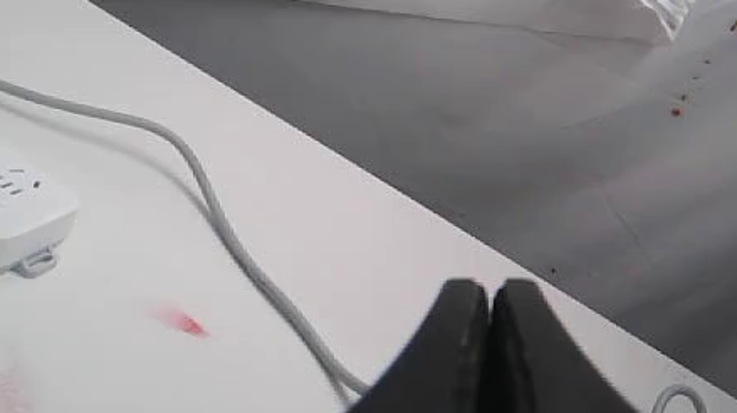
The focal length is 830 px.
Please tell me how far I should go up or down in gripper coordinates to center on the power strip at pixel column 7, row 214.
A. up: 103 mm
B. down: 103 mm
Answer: B. down: 103 mm
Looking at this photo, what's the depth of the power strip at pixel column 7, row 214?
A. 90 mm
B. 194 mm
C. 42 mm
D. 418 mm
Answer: D. 418 mm
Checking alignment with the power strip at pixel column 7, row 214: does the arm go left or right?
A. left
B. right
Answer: A. left
